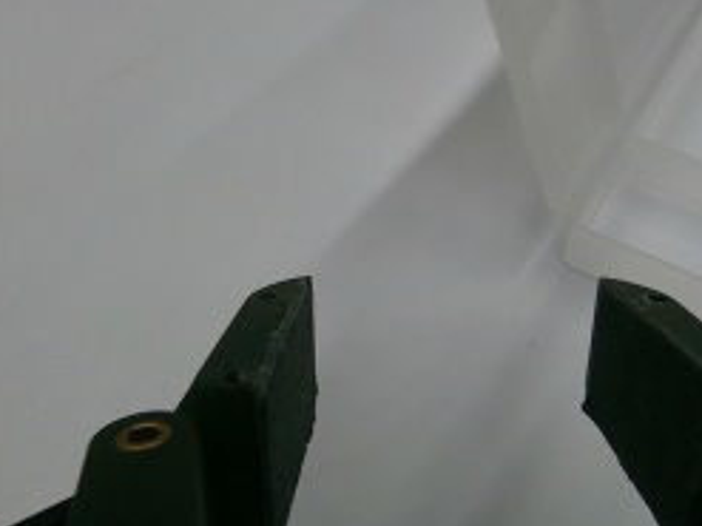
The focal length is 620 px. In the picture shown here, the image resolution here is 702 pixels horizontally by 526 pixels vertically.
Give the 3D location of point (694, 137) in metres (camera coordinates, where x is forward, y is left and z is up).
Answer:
(0.213, -0.123, 0.045)

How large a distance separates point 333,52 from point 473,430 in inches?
6.68

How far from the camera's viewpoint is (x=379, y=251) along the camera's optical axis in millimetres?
199

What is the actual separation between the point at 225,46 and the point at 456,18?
0.099 metres

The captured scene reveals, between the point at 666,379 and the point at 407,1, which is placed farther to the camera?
the point at 407,1

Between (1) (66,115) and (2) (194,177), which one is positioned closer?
(2) (194,177)

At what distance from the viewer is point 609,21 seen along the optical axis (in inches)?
7.17

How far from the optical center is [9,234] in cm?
22.1

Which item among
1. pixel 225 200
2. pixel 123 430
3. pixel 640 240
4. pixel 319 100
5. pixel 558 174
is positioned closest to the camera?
pixel 123 430

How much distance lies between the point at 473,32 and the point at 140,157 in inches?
5.63

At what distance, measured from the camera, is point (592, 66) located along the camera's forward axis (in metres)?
0.176

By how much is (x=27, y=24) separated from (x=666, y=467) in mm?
318

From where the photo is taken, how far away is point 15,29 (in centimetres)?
29.4

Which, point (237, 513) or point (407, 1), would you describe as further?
point (407, 1)

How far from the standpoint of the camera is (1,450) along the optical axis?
0.174m

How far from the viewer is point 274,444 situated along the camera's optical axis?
2.98 inches

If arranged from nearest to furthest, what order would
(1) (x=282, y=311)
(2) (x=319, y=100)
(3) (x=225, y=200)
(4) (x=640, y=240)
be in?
(1) (x=282, y=311) → (4) (x=640, y=240) → (3) (x=225, y=200) → (2) (x=319, y=100)

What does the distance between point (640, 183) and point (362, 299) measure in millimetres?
103

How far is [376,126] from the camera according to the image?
0.762 feet

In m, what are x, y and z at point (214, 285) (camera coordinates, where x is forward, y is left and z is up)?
(0.198, 0.042, -0.007)

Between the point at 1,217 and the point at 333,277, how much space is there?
0.402ft

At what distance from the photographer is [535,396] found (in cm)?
16.4

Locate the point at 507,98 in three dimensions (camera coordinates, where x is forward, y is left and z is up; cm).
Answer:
(23.4, -6.0, 6.3)
